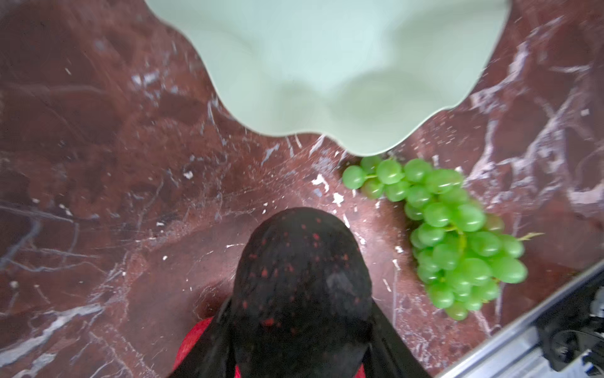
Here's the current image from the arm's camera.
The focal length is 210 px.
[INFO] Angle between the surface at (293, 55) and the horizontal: 2 degrees
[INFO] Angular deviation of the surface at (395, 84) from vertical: 33 degrees
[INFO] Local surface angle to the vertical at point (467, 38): 32 degrees
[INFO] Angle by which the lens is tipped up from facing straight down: 13 degrees
